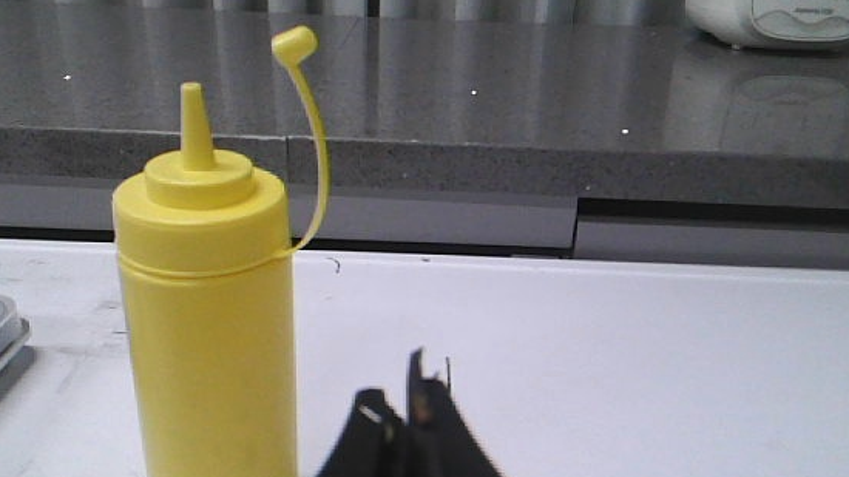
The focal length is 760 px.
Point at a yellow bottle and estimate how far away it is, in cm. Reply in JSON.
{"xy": [202, 230], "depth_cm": 25.1}
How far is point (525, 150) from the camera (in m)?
0.562
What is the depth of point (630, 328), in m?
0.512
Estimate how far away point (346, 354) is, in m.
0.476
